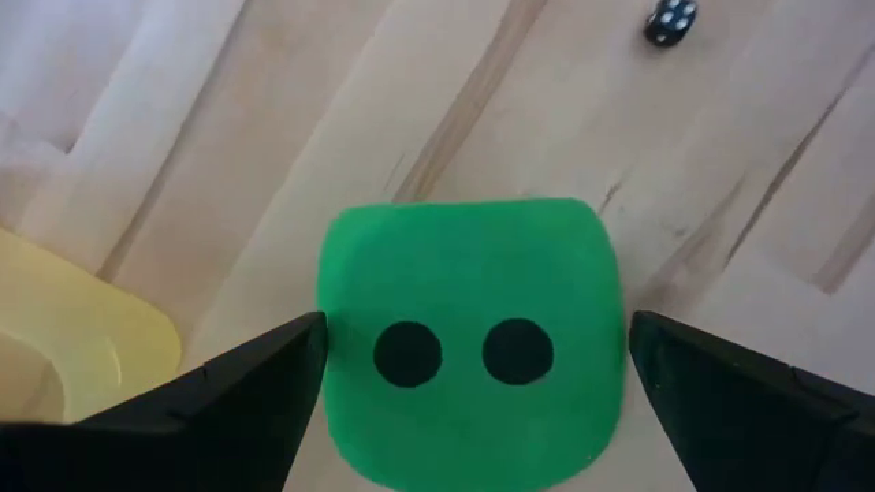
**What's the planar correction from the current tool axis to the bright green die (mm)? A rough figure will do.**
3 mm to the left, 6 mm up

